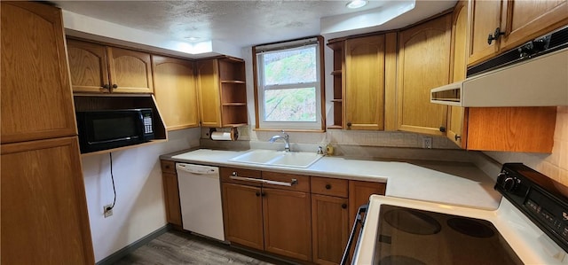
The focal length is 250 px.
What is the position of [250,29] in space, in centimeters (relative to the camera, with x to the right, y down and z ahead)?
(-30, -91, 224)

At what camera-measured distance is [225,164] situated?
2.38 m

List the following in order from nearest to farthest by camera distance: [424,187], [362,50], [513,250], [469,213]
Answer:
[513,250] → [469,213] → [424,187] → [362,50]

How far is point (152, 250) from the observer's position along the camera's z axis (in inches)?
100

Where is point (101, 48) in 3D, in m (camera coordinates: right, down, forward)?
(-1.46, -0.68, 2.02)

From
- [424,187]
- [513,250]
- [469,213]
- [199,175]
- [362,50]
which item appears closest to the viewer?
[513,250]

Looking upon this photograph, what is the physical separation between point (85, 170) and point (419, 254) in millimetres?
2542

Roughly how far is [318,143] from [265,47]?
1.20 m

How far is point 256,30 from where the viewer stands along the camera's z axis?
7.43 ft

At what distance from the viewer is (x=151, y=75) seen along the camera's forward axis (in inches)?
95.7

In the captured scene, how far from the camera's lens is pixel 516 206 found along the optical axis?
101 cm

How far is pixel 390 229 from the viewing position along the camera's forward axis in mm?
1100

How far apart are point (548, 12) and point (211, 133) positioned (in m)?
2.93

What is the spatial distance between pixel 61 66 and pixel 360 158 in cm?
237

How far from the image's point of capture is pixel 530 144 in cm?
111

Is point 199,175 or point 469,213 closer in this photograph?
point 469,213

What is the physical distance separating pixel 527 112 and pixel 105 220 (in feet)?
10.2

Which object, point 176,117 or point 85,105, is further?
point 176,117

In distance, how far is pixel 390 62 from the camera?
199 cm

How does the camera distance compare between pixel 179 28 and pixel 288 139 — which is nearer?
pixel 179 28

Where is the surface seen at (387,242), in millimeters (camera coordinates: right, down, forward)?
(412, 438, 1002)

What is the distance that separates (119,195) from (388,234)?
8.09 ft

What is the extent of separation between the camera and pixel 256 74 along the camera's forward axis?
2.91 metres
